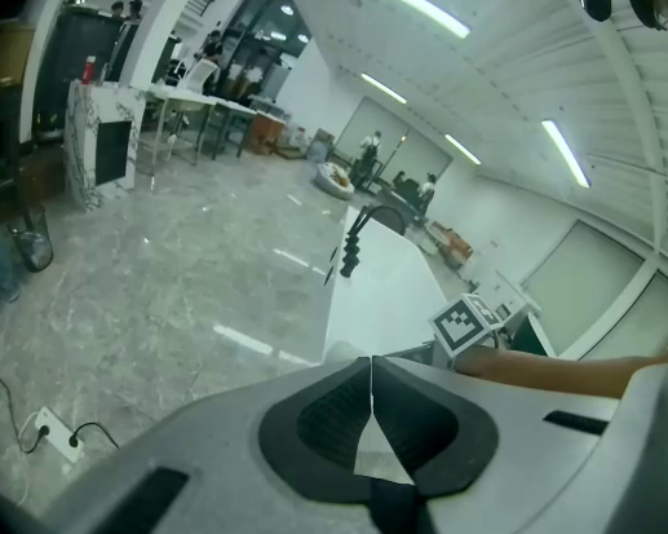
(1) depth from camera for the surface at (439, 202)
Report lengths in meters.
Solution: 5.0 m
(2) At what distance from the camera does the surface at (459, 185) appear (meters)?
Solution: 4.7 m
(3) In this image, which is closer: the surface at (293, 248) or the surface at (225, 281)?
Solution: the surface at (225, 281)
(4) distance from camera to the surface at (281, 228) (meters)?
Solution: 1.9 m
